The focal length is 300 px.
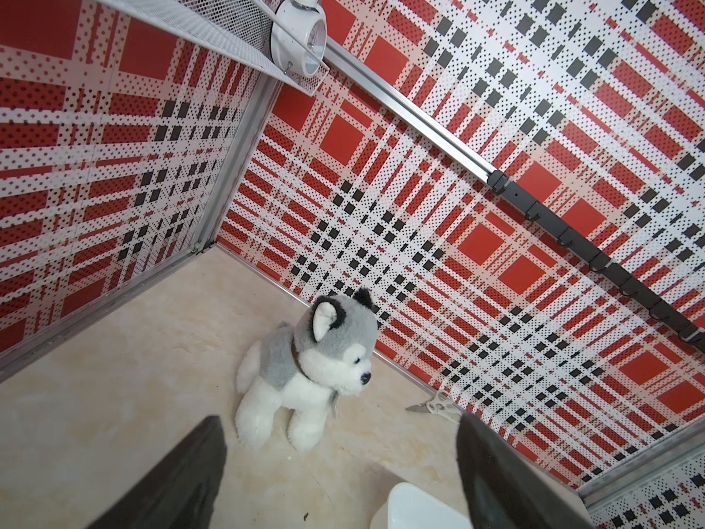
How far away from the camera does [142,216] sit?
1.486ft

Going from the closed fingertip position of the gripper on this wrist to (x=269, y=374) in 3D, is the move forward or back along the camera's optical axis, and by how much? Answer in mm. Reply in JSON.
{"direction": "forward", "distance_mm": 296}

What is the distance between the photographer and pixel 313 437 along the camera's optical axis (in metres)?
0.436

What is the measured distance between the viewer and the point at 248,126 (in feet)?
1.888

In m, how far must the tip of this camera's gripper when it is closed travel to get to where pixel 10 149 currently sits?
0.343

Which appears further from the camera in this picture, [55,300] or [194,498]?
[55,300]

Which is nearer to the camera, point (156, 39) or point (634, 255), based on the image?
point (156, 39)

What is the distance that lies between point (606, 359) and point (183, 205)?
3.247 feet

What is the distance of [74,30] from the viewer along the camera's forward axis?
8.93 inches

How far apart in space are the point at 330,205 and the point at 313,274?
172mm

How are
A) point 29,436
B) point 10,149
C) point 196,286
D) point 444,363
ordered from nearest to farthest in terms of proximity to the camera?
point 10,149 < point 29,436 < point 196,286 < point 444,363

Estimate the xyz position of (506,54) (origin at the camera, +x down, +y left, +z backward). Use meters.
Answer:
(-0.337, -0.260, -0.518)

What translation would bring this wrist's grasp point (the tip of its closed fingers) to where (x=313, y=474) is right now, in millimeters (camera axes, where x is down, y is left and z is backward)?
(231, 53, -328)

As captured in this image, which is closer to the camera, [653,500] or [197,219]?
[197,219]

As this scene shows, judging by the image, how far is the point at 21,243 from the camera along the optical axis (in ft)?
0.948

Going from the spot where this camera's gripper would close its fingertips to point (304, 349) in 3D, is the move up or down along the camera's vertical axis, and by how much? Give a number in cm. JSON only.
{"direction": "down", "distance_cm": 5.0}

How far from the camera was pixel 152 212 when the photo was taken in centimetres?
47.2

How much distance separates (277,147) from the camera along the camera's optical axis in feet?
2.036

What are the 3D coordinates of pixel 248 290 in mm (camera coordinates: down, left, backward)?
(52, 223, -623)

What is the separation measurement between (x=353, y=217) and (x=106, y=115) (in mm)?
455

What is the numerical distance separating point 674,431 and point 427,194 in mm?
840

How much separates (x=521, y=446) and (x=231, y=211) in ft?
3.178

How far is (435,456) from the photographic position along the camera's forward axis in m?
0.599

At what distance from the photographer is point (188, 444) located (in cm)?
7.7

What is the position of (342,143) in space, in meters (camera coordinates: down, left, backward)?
(-0.232, 0.022, -0.604)

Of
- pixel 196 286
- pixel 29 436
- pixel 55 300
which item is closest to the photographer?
pixel 29 436

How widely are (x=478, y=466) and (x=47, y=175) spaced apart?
1.327ft
